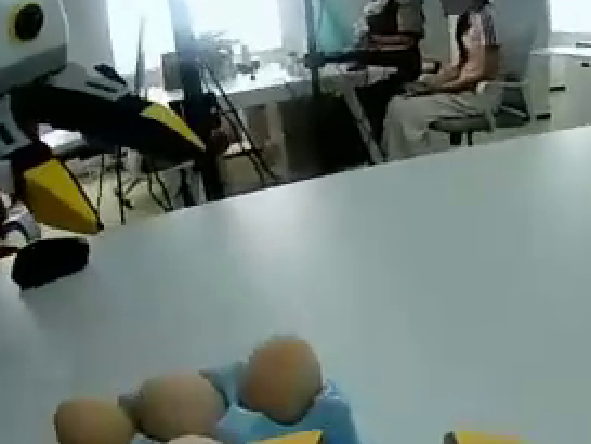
[request] Depth to the spot at column 195, row 76, please. Give it in centimetres.
[reply] The camera is 71.1 cm from the spot at column 195, row 76.
[request] does the spot at column 163, row 128 sit closer to the lens than the spot at column 340, row 258 does
True or false?
[reply] True
[request] Which object has the greater depth, the spot at column 193, row 419 or the spot at column 152, row 29?
[reply] It's the spot at column 152, row 29.
